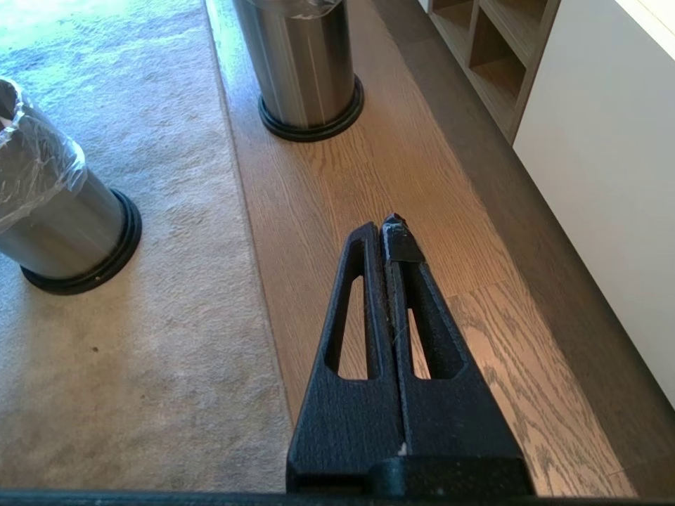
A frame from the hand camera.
In this image, the depth of the spot at (529,391) is roughly 66.3cm.
The picture puts the spot at (198,362) at a depth of 72.6cm.
In the depth comparison of the spot at (207,122) and the spot at (441,199), the closer one is the spot at (441,199).
From the spot at (76,90) to the spot at (532,213) it is 105.1cm.
The spot at (190,23) appears at a camera distance of 114.9cm.
In this image, the depth of the spot at (76,90) is roughly 106.5cm.
In this image, the depth of the spot at (532,213) is roughly 79.7cm.
